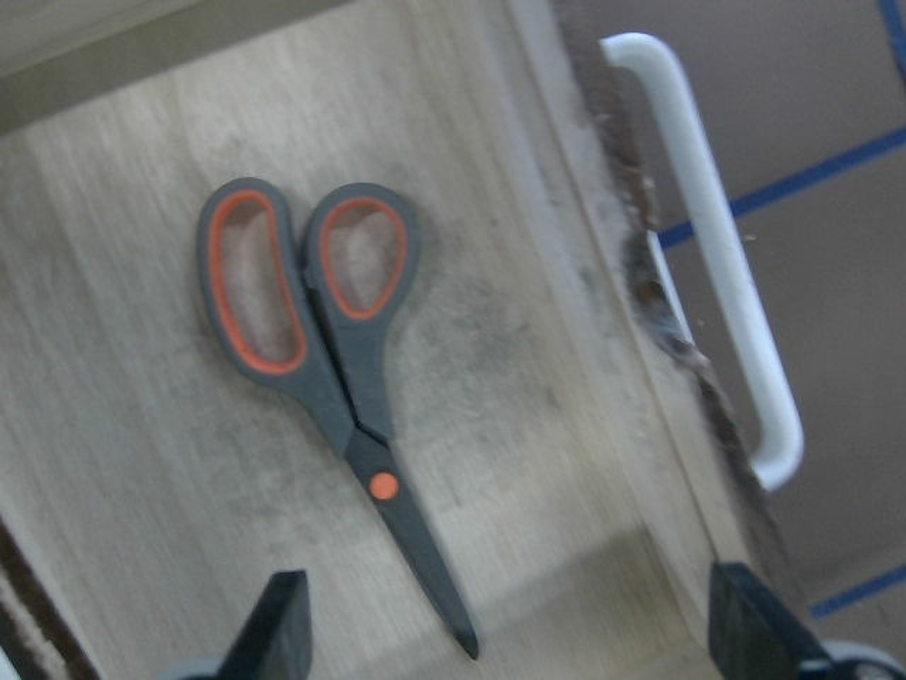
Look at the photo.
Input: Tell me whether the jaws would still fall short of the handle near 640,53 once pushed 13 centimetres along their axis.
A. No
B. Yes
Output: A. No
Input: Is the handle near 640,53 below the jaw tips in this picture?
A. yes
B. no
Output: B. no
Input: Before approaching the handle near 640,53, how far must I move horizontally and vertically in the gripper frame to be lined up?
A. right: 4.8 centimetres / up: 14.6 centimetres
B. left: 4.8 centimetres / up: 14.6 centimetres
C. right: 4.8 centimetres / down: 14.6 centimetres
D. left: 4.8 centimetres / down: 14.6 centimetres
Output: A. right: 4.8 centimetres / up: 14.6 centimetres
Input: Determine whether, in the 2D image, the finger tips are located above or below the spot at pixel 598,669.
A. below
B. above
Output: B. above
